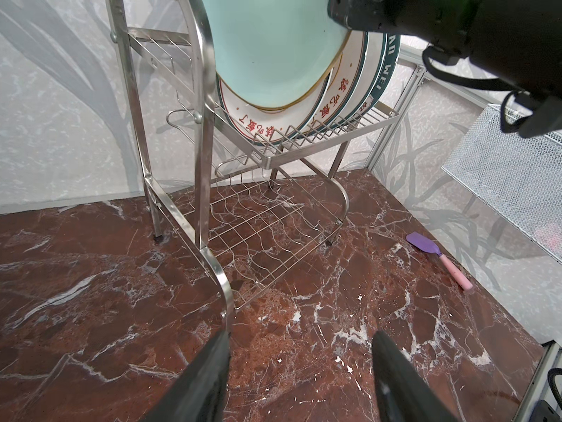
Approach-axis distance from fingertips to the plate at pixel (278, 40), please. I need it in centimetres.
21.7 cm
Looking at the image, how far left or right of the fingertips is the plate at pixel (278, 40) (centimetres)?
2.2 cm left
